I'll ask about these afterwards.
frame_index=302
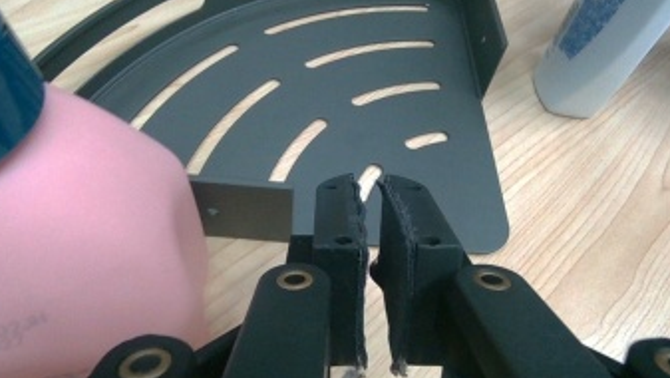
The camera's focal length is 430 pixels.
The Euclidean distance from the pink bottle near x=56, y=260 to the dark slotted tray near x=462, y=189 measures 17.7 cm.
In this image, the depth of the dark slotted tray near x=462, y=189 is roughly 21.4 cm.
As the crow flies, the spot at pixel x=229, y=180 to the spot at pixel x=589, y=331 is 15.9 cm.
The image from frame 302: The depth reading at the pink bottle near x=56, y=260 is 8.1 cm.
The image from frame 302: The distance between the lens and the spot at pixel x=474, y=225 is 20.2 cm.
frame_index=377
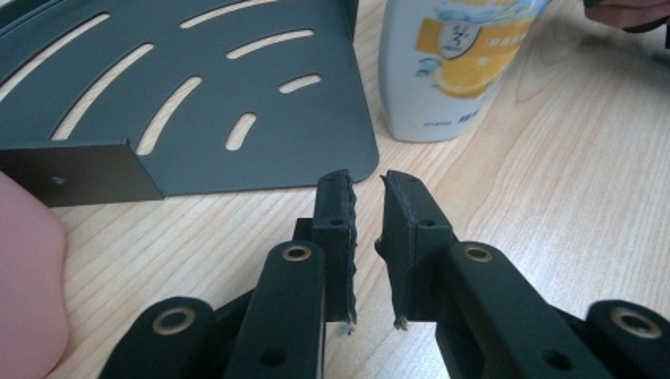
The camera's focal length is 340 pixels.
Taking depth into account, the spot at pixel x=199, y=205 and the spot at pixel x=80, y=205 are 5.0 cm apart.
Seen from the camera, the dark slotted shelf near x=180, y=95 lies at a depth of 18.1 cm.
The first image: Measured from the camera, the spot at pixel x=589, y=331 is 17.9 cm away.
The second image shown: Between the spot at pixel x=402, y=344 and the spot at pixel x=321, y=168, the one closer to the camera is the spot at pixel x=402, y=344.
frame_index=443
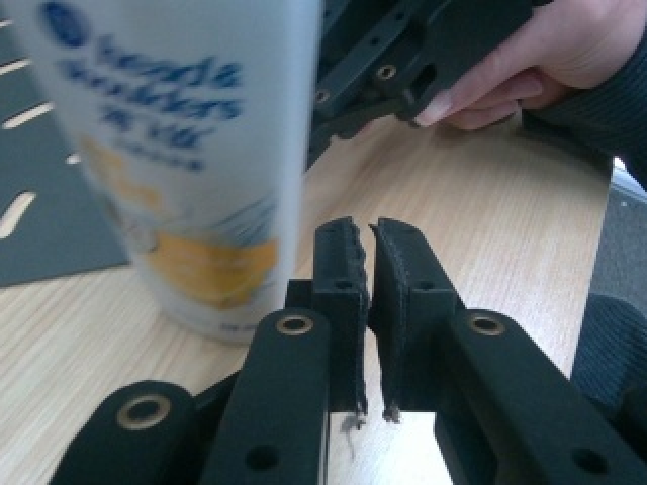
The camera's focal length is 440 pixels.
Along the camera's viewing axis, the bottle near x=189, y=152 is 8.9 cm out.
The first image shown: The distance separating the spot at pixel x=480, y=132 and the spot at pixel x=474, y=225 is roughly 6.2 cm.
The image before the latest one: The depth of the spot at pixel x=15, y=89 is 17.2 cm.
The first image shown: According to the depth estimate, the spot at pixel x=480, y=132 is 23.9 cm from the camera.
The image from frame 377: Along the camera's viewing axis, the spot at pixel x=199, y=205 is 15.1 cm out.
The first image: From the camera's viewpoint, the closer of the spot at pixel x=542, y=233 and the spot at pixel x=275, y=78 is the spot at pixel x=542, y=233.
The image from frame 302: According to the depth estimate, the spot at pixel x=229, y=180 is 15.9 cm from the camera.
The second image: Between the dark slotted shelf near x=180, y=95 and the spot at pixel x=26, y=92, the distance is 7.5 cm.
